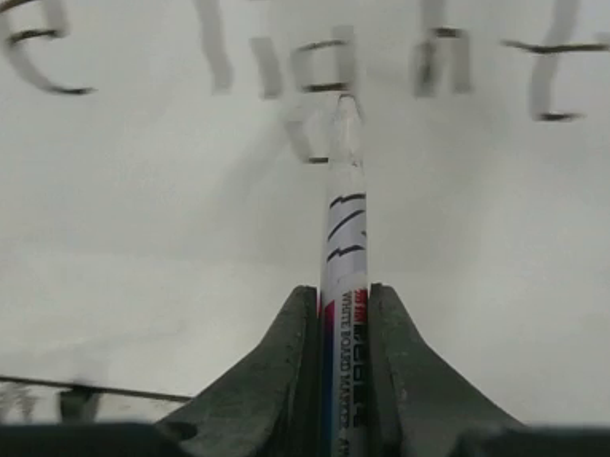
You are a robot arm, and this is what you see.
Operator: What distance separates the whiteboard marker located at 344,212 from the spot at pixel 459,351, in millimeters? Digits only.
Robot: 196
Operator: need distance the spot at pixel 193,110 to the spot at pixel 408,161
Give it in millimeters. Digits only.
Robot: 72
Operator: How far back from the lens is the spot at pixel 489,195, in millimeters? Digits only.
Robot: 237
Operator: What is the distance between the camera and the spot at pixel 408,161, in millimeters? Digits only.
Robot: 229
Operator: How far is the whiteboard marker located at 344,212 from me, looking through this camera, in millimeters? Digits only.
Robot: 150
